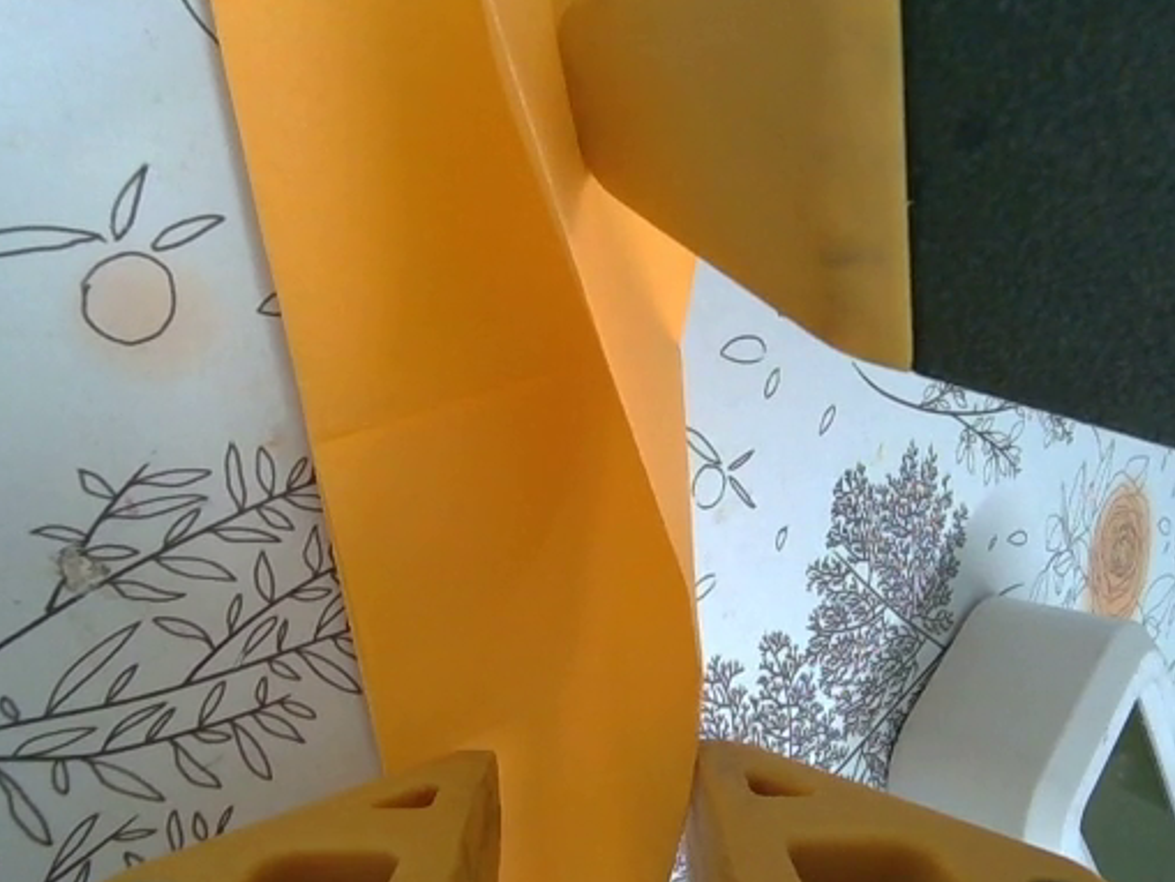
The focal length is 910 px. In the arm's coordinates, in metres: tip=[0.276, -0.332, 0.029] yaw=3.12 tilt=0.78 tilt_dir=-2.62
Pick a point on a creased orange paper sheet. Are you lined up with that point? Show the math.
Creased orange paper sheet: pixel (483, 312)
Where the gripper would land if lowered vertically: (512, 748)
Error right in the image ~ -0.003 m
Error up in the image ~ 0.049 m
Image right, in the arm's axes = (cos(yaw), sin(yaw)) = (cos(3.12), sin(3.12)) = (-1.000, 0.022)
Image up, in the arm's axes = (-sin(yaw), cos(yaw)) = (-0.022, -1.000)
Move = error right * image right + error up * image up = -0.003 * (-1.000, 0.022) + 0.049 * (-0.022, -1.000) = (0.002, -0.049) m
Target = tip + move = (0.276, -0.332) + (0.002, -0.049) = (0.278, -0.381) m
Length of the move = sqrt(0.002**2 + (-0.049)**2) = 0.049 m
Lined up (within 0.02 m)? 0.049 >= 0.02, so no
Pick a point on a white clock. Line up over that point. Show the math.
White clock: pixel (1042, 733)
Where the gripper would land if lowered vertically: (512, 748)
Error right in the image ~ 0.097 m
Error up in the image ~ -0.020 m
Image right, in the arm's axes = (cos(yaw), sin(yaw)) = (cos(3.12), sin(3.12)) = (-1.000, 0.022)
Image up, in the arm's axes = (-sin(yaw), cos(yaw)) = (-0.022, -1.000)
Move = error right * image right + error up * image up = 0.097 * (-1.000, 0.022) + (-0.020) * (-0.022, -1.000) = (-0.097, 0.022) m
Target = tip + move = (0.276, -0.332) + (-0.097, 0.022) = (0.179, -0.310) m
Length of the move = sqrt((-0.097)**2 + 0.022**2) = 0.099 m
Lined up before moving (within 0.02 m)? 0.099 >= 0.02, so no
